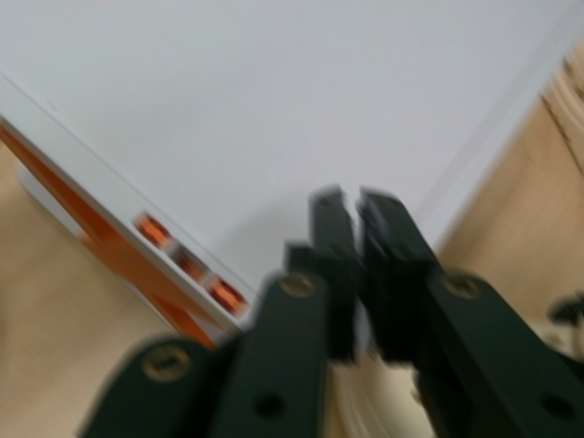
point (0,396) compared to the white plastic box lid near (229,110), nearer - the white plastic box lid near (229,110)
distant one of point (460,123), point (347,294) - point (460,123)
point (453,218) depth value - 118 millimetres
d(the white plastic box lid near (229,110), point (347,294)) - 78 millimetres
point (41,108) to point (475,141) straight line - 140 millimetres
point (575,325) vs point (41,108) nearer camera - point (41,108)
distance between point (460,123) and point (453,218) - 42 millimetres
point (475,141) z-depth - 136 millimetres
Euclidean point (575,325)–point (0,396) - 321 millimetres
